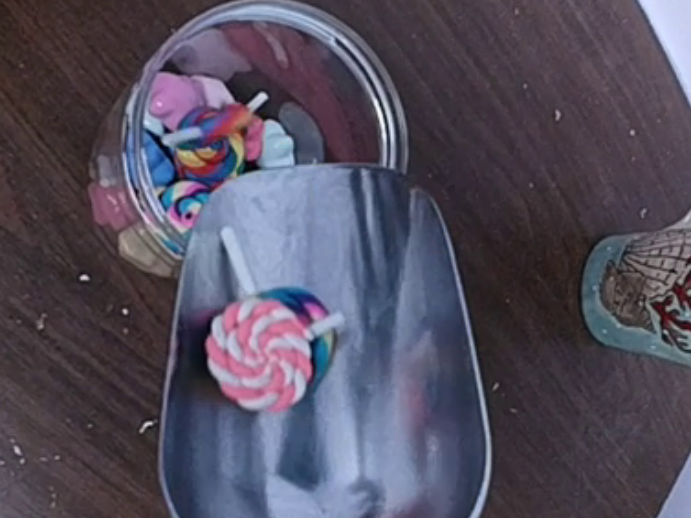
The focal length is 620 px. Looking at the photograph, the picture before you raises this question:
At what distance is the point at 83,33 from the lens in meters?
0.230

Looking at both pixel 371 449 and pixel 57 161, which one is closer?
pixel 371 449

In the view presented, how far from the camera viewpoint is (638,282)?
0.342 m

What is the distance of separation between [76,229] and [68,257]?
0.037 ft

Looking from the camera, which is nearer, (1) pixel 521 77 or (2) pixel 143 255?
(2) pixel 143 255

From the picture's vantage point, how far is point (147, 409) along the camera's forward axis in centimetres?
24.5

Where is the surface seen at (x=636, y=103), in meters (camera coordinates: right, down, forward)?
(0.218, -0.119, 0.423)

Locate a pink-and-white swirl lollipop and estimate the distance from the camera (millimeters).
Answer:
(264, 357), 115 millimeters

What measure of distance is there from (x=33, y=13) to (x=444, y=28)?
21.1 centimetres

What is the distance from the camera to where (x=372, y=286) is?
12.5 cm

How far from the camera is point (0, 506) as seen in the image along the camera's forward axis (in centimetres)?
21.1

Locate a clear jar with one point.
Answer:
(118,165)

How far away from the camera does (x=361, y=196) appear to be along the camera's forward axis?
13.4 cm

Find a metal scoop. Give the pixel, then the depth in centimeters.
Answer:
(356, 476), 10.7 centimeters

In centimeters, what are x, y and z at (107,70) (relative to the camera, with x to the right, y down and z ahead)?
(-9.7, -7.9, 23.6)

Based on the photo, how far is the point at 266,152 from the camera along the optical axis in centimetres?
23.4

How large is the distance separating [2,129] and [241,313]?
0.161 meters

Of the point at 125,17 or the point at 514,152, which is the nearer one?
the point at 125,17

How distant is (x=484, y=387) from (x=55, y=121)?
25.9 centimetres

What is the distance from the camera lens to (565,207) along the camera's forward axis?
1.230 ft
